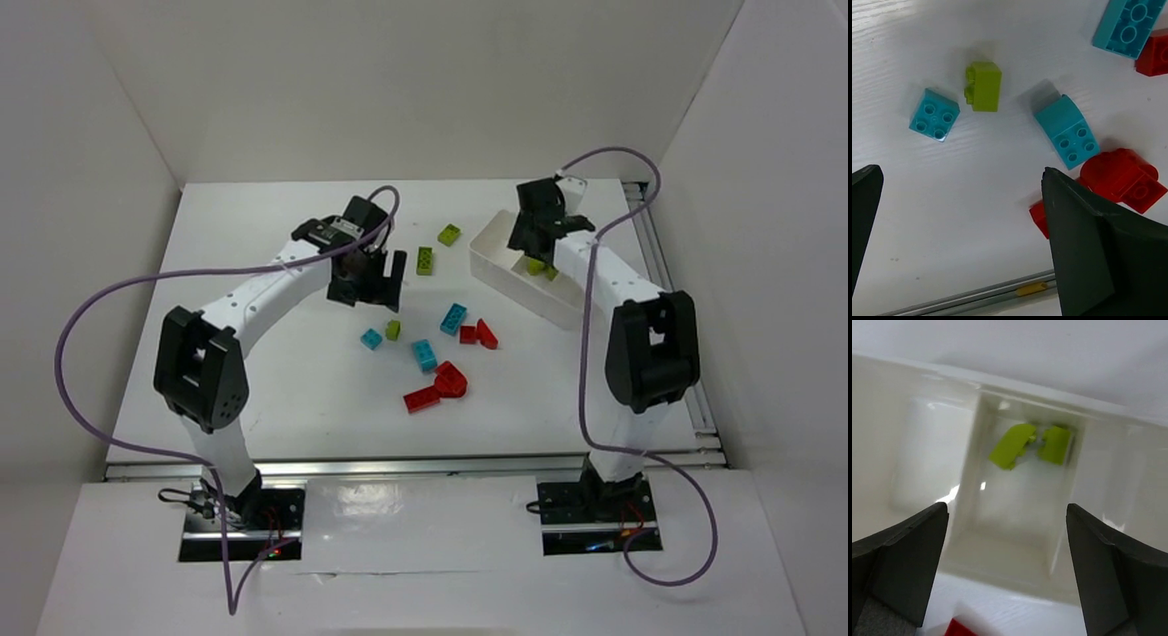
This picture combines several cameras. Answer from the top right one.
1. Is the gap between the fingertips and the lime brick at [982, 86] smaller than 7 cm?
Nope
